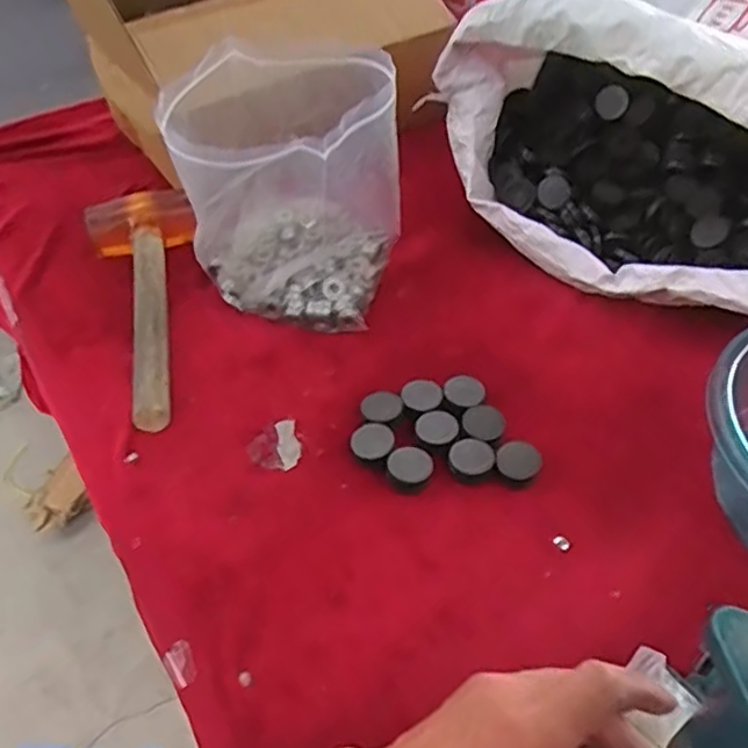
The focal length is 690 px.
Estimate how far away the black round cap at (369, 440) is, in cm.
52.5
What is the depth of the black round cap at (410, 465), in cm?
51.0
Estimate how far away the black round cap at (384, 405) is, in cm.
54.7
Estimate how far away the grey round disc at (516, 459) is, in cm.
51.1
